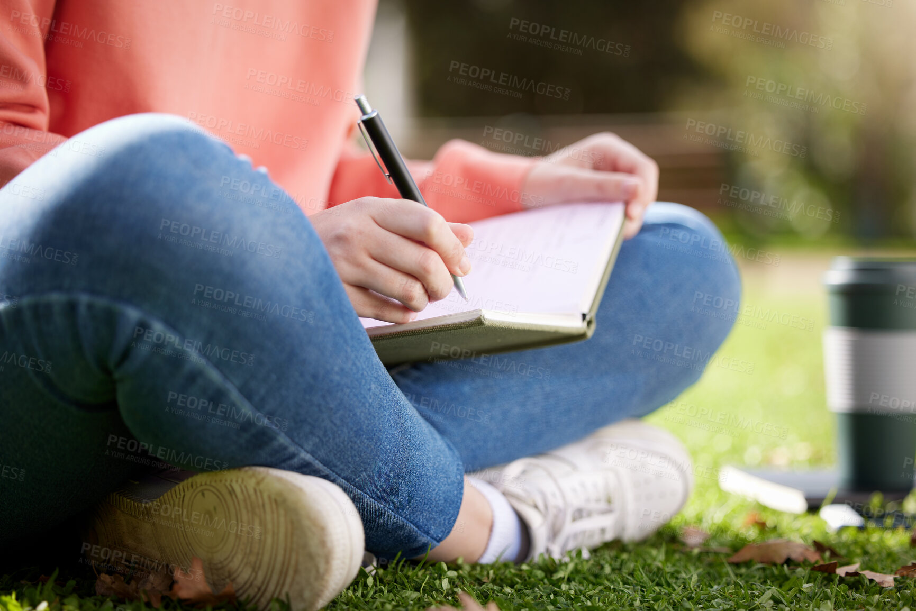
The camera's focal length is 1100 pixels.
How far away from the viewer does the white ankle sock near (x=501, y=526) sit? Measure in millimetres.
Around 723 millimetres.

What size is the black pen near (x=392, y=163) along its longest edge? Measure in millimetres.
I'd guess 142 millimetres.

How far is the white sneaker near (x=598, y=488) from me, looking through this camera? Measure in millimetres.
The camera is 784 millimetres from the white sneaker near (x=598, y=488).

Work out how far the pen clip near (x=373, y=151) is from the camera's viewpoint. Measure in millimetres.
Looks like 686 millimetres.

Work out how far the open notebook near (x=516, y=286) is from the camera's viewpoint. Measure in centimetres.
Estimated at 70.9 centimetres.

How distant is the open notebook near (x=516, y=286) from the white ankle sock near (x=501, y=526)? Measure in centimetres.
~15.8 centimetres

